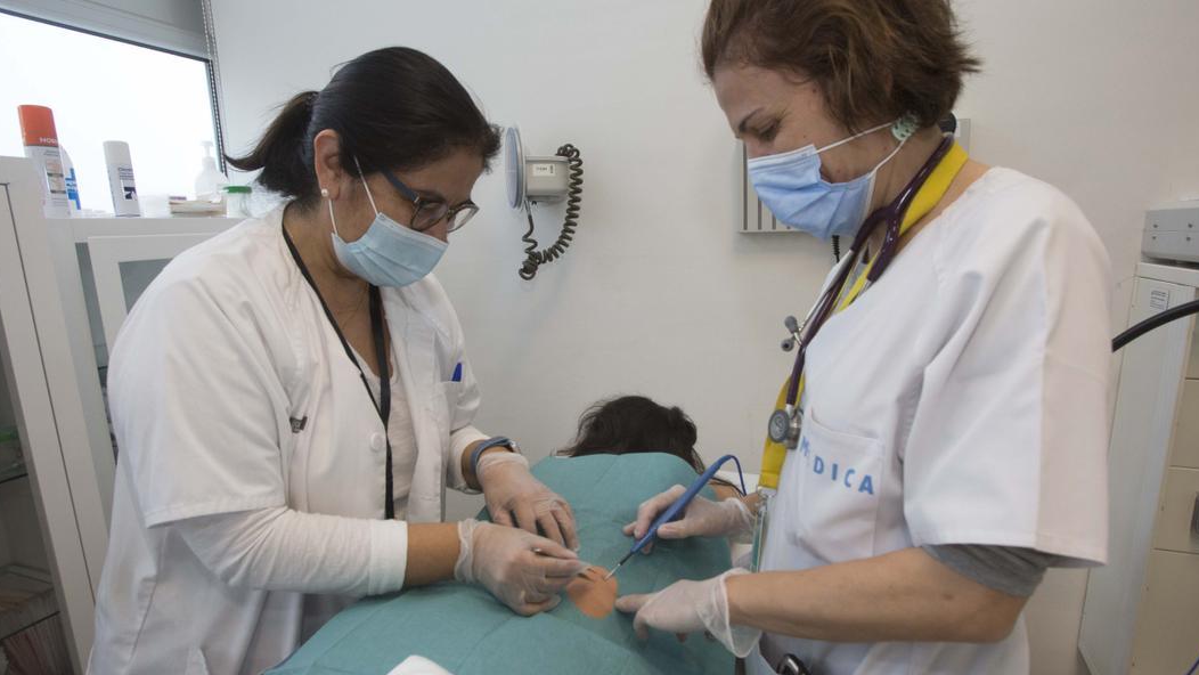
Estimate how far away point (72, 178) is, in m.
1.668
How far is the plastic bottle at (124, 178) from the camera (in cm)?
172.1
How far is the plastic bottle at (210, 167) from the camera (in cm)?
199.3
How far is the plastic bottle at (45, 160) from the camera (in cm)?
152.8
